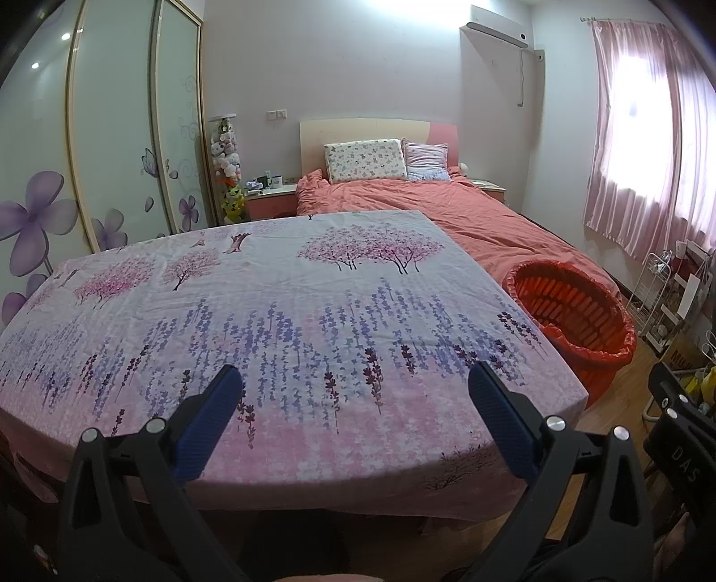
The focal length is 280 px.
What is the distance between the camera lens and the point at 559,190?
2230 millimetres

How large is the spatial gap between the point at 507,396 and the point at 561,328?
22.23 inches

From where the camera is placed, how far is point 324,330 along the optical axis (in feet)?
1.000

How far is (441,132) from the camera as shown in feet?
7.188

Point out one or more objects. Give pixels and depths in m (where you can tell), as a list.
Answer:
- table [278, 314]: 0.329 m
- wardrobe [112, 134]

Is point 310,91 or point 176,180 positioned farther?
point 310,91

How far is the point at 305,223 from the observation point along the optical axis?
597mm

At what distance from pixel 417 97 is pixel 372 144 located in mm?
718

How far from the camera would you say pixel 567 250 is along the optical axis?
1.094 meters

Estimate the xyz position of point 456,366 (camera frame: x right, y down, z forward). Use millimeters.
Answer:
(100, 73, 256)

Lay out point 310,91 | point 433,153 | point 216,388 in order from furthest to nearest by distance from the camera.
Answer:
point 433,153 > point 310,91 > point 216,388

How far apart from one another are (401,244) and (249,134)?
7.274ft

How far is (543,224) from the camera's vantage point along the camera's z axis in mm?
2568

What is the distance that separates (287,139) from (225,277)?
7.107 feet

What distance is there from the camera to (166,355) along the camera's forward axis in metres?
0.258

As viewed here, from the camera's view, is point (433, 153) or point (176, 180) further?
point (433, 153)

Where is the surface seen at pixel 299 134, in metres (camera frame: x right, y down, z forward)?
(-0.500, -1.381, 2.075)

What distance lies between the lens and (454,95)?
2.050m
